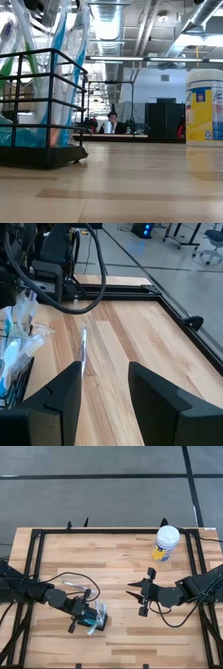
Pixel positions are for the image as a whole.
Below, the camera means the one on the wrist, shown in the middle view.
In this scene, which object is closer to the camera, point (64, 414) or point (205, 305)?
point (64, 414)

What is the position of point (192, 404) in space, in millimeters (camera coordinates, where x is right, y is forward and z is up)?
(25, 65, -22)

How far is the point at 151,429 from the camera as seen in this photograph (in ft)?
0.259

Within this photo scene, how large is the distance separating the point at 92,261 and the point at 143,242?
78.10 inches

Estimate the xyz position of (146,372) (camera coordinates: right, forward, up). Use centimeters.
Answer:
(1.6, 9.4, -1.7)

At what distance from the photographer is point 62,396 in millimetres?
65

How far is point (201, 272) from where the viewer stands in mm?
3936

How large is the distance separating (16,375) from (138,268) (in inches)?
134.85

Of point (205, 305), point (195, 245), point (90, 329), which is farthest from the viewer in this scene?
point (195, 245)

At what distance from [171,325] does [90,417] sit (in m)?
0.414

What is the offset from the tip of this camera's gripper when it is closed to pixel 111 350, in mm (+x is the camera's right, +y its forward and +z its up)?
(3, 394, -22)

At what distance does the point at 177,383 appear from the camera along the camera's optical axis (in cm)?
48.1

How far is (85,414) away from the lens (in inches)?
14.26

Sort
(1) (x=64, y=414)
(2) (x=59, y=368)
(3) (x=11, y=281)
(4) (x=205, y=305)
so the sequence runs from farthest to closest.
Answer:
(4) (x=205, y=305) → (2) (x=59, y=368) → (3) (x=11, y=281) → (1) (x=64, y=414)

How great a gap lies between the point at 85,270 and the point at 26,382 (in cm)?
271.9

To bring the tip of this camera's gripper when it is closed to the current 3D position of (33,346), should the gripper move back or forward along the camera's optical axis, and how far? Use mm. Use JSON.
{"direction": "forward", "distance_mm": 129}

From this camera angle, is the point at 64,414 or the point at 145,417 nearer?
the point at 64,414

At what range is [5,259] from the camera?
215 millimetres

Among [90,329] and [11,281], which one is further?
[90,329]

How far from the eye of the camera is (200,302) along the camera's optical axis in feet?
9.834

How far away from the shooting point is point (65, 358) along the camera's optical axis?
44.6 cm

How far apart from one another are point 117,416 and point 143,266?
346.5 centimetres

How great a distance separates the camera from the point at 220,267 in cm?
436.1

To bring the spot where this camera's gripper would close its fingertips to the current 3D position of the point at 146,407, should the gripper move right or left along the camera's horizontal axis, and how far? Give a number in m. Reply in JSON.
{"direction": "right", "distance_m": 0.017}

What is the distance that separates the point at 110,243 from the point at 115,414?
4299mm

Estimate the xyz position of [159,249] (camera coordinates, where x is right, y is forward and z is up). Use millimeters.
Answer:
(1023, 4506, 1843)

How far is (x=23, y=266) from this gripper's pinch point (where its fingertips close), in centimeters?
18.1
